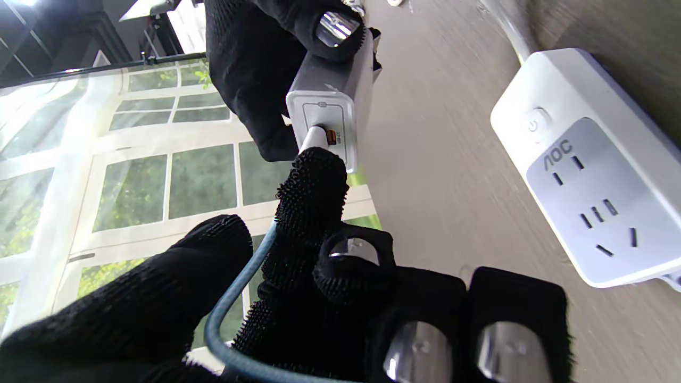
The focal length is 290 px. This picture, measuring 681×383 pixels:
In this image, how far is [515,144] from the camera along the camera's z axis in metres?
0.157

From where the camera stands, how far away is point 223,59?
0.167 metres

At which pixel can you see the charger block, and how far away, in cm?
[332, 90], 12.2 cm

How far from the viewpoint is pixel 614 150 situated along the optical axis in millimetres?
111

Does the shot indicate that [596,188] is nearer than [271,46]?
Yes

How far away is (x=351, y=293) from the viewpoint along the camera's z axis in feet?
0.225

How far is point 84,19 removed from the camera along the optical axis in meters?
2.908

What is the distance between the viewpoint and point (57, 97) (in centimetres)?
93.0

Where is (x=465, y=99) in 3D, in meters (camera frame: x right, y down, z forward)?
(0.111, -0.087, 0.241)

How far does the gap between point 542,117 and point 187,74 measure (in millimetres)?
1137

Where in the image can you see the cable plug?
(315, 139)

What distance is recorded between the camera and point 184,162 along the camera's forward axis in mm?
793

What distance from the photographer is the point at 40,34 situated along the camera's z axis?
8.741 ft

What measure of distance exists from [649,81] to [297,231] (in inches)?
6.15

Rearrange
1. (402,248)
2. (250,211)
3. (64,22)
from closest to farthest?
(402,248)
(250,211)
(64,22)

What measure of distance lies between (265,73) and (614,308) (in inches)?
8.96

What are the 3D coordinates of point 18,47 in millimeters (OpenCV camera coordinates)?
(-2799, -1390, 2522)

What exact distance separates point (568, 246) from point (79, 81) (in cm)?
135.6

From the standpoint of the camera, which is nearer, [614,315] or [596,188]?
[596,188]
